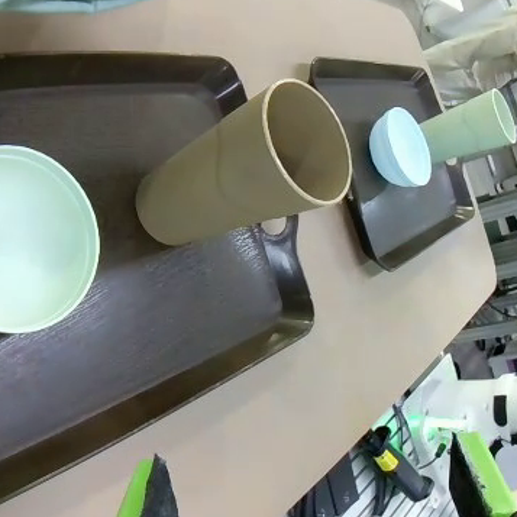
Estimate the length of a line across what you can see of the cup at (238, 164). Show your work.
True span ≈ 7.6 cm
Endpoints: (226, 116), (254, 222)
Apparent span = √((254 − 226)² + (222 − 116)²) = 110 px
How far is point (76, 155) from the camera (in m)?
0.395
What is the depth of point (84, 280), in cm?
34.1
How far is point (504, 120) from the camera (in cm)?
71.2
